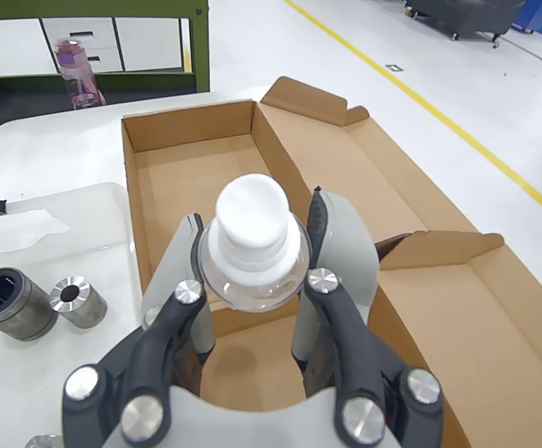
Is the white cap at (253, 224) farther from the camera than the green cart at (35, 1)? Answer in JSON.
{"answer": false}
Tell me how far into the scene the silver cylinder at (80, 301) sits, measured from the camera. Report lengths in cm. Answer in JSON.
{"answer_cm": 28.5}
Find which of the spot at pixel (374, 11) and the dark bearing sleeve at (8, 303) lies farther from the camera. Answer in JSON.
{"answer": "spot at pixel (374, 11)"}
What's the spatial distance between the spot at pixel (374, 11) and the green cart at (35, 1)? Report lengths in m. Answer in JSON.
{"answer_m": 3.845}
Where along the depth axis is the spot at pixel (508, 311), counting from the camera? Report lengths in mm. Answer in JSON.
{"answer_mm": 378}
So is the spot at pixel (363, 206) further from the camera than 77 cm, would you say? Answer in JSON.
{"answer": false}
